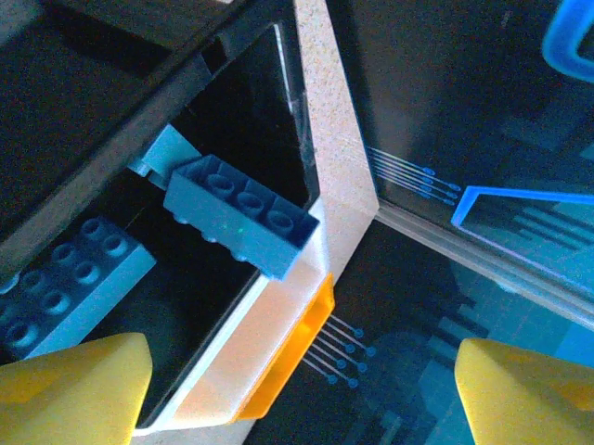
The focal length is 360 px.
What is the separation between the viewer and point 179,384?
0.537 feet

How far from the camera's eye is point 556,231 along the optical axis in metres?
0.452

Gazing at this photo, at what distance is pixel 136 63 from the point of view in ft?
0.315

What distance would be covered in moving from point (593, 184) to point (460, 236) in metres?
0.393

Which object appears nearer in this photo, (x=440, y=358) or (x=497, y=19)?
(x=497, y=19)

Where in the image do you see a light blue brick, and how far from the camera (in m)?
[60,293], 0.151 m

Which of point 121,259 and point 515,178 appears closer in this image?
point 121,259

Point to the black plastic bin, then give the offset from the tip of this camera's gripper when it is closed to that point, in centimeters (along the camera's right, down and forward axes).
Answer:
(251, 111), offset (-2.0, -8.0, 5.8)

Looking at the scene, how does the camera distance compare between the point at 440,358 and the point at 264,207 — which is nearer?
the point at 264,207

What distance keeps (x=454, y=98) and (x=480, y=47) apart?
0.071 meters

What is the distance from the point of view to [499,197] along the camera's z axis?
1.483 feet

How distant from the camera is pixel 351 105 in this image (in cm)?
37.9

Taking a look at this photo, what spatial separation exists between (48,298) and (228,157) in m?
0.108

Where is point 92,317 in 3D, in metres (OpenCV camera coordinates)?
(-0.092, 0.043, 0.162)

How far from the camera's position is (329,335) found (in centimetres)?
77.5

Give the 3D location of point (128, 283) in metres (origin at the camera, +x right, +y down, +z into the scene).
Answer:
(-0.080, 0.029, 0.172)

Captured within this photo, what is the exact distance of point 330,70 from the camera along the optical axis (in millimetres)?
310

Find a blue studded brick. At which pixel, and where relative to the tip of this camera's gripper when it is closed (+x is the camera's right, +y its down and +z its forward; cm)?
(239,215), offset (-2.5, -3.7, 5.9)

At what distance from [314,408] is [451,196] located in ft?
1.687

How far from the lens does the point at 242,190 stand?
0.539 feet
